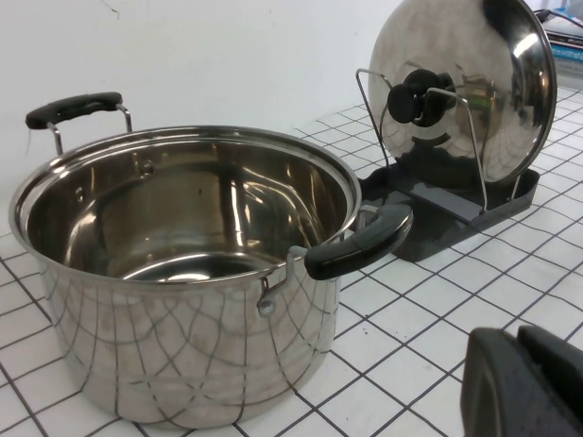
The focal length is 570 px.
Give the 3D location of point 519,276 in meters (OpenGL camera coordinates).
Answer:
(0.216, -0.055, -0.547)

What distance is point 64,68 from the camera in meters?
0.57

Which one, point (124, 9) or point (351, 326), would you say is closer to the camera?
point (351, 326)

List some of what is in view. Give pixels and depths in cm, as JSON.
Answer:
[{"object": "rack", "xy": [439, 213], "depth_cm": 62.0}, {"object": "pot lid", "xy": [463, 86], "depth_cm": 52.0}]

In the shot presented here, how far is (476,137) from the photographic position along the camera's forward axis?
0.53m

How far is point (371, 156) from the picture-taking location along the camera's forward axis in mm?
779

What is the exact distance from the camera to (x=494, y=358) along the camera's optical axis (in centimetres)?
9.6

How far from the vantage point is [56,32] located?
1.790 feet

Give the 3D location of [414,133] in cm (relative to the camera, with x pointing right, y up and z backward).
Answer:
(12.5, 8.7, -58.5)

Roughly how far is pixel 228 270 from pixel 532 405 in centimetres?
44.4

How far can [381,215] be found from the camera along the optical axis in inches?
12.78

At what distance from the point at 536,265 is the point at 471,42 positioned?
0.735 ft

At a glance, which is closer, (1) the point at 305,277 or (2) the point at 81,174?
(1) the point at 305,277

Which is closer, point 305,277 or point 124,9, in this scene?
point 305,277

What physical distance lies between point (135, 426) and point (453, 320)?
269 millimetres

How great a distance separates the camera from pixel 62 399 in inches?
15.57

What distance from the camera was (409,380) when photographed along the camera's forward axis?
1.390 ft

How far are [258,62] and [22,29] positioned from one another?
306 millimetres
